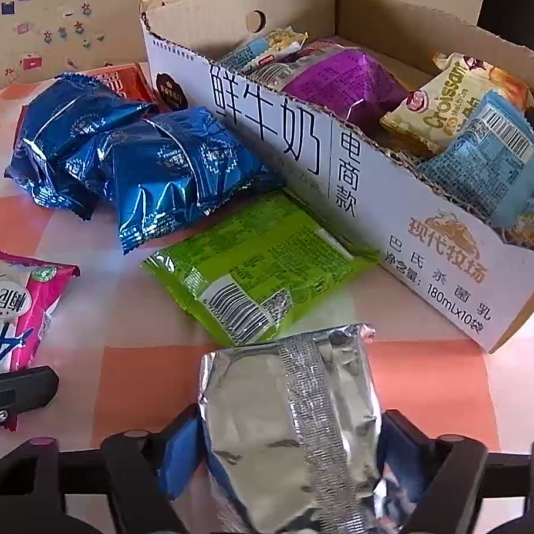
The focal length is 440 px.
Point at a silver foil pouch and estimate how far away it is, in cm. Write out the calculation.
Pixel: (291, 415)
Edges: (206, 442), (380, 426)
Apparent size = √((380 − 206)² + (442 − 426)²) = 175 px
Actual size ≈ 4.9 cm
Distance from the camera = focal length × actual size / apparent size = 440 × 4.9 / 175 = 12.3 cm
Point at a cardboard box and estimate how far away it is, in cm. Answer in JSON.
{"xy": [487, 282], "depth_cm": 15.2}
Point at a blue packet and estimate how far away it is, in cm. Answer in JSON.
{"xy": [500, 168], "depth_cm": 17.1}
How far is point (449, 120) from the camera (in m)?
0.20
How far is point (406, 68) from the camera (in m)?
0.31
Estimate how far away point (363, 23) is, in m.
0.32
